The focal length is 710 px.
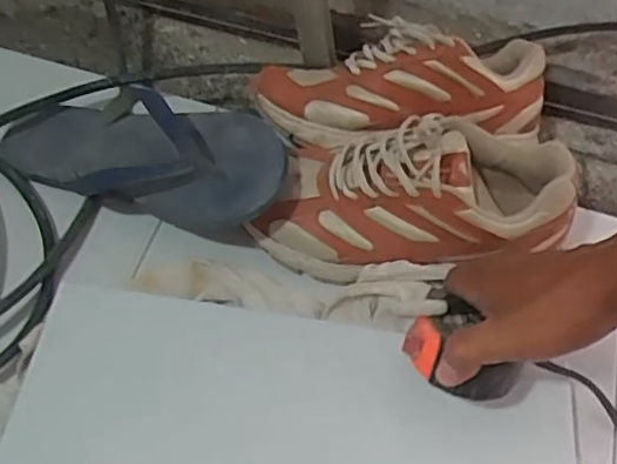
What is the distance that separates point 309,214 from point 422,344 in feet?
0.51

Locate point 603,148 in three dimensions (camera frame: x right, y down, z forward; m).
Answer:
(0.323, -0.091, 0.784)

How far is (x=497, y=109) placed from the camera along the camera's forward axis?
0.66 meters

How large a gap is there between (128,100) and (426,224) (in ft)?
0.96

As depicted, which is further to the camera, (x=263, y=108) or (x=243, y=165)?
(x=263, y=108)

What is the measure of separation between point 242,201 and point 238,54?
31.7 centimetres

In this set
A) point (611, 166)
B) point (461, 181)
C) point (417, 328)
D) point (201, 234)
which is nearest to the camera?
point (417, 328)

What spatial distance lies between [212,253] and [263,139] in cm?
11.1

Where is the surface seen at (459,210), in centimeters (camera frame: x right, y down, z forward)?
(11.2, -1.6, 52.9)

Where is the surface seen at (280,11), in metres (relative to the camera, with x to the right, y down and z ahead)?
(-0.030, -0.242, 0.780)

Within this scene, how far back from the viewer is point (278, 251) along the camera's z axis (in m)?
0.59

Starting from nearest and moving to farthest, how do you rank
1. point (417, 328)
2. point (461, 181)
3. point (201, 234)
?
point (417, 328) < point (461, 181) < point (201, 234)

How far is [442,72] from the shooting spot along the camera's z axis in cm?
63.6

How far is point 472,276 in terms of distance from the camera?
48.8 cm

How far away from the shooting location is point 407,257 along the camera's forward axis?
56.9 cm

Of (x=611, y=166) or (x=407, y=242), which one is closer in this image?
(x=407, y=242)

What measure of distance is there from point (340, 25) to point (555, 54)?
259 mm

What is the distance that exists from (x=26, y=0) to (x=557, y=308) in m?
0.70

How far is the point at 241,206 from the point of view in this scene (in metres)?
0.54

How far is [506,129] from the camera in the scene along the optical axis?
67.4 centimetres

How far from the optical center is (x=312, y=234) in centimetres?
57.7

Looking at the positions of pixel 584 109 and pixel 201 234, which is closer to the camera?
pixel 201 234

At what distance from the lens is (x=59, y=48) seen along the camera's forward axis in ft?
2.58
